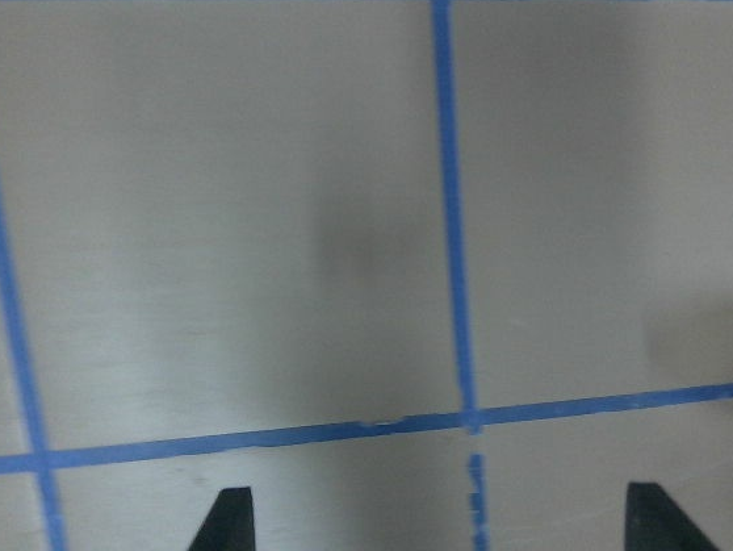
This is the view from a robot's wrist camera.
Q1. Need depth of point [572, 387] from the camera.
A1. 363 millimeters

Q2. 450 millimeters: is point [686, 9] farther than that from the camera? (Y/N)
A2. N

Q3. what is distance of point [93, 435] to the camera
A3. 351 millimeters

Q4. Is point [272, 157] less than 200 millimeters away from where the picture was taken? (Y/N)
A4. N

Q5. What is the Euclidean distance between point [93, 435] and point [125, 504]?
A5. 44 millimeters

